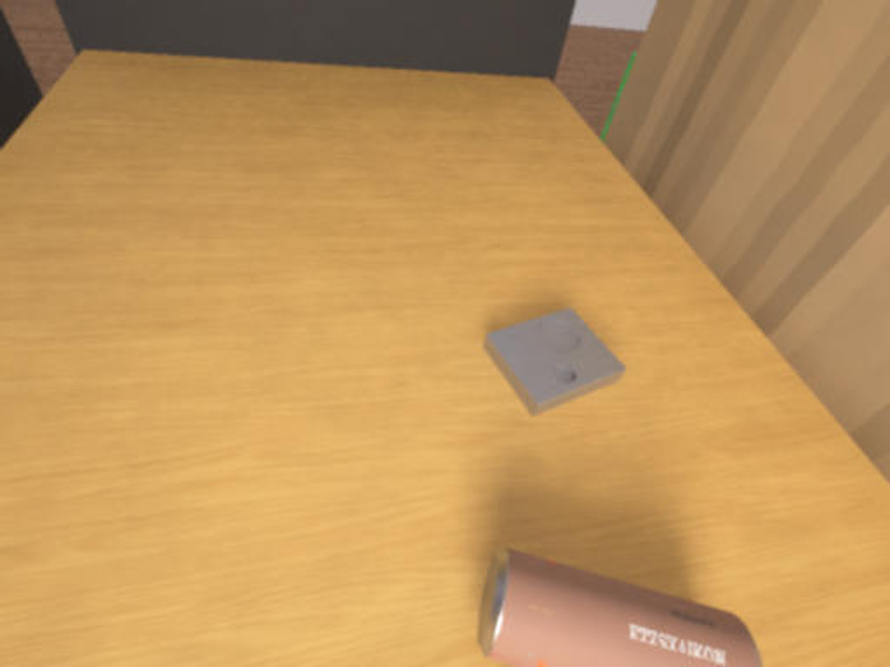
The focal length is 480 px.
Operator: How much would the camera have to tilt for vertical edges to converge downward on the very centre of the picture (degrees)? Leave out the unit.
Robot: 43
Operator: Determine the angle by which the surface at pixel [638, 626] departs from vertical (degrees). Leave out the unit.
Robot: 89
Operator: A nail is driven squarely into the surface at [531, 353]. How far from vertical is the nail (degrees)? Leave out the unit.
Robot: 0
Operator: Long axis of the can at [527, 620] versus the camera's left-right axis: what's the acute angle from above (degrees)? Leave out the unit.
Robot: 13
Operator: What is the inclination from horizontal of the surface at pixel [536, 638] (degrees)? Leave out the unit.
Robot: 41
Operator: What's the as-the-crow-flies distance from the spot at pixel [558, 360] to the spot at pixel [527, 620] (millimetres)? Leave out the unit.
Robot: 207
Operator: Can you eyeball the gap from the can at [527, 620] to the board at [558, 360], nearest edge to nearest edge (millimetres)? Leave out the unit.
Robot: 116
